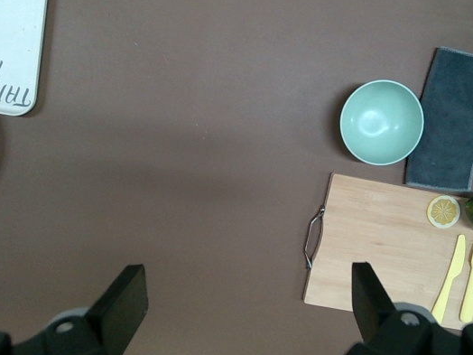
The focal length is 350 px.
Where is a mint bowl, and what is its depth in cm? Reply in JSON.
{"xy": [382, 113], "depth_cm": 57.9}
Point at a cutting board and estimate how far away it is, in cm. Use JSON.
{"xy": [375, 223], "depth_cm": 60.0}
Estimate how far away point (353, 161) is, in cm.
59.9
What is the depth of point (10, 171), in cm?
57.5
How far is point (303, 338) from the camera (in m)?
0.625
